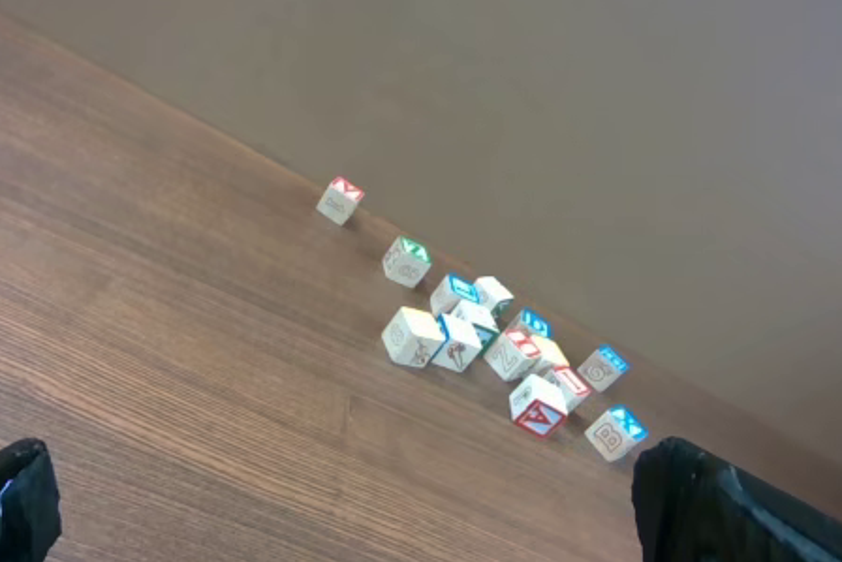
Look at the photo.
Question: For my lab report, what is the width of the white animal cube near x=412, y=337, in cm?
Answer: 4.0 cm.

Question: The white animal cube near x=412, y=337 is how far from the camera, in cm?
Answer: 43.7 cm.

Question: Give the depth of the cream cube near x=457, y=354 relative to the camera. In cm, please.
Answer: 46.4 cm.

